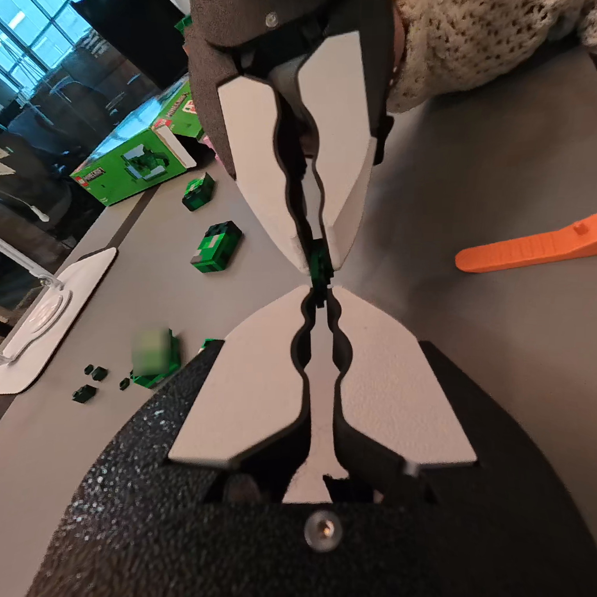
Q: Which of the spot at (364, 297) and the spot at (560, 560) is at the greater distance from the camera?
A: the spot at (364, 297)
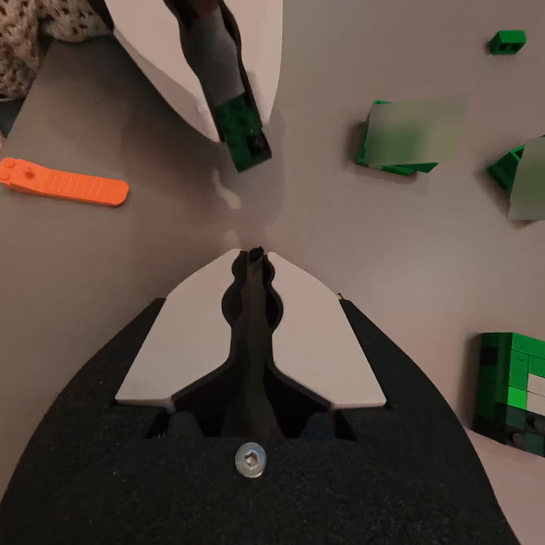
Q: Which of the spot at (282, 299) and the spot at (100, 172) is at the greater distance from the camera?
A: the spot at (100, 172)
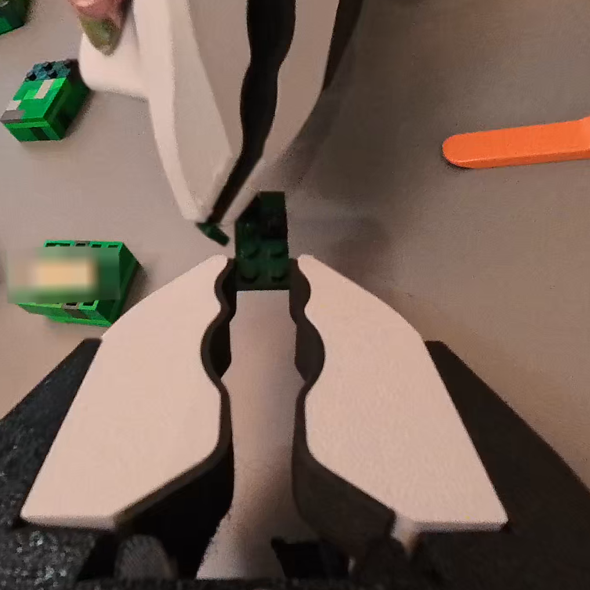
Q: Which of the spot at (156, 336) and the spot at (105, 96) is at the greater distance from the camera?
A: the spot at (105, 96)
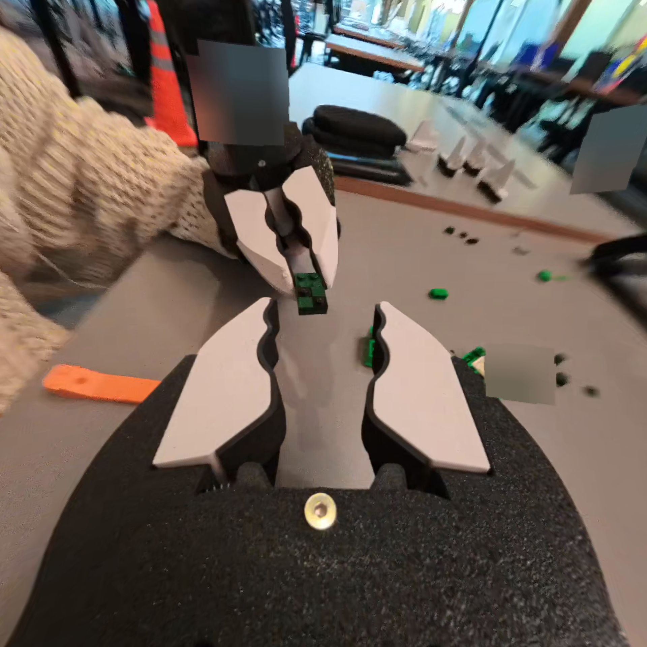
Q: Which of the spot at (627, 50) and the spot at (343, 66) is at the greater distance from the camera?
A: the spot at (627, 50)
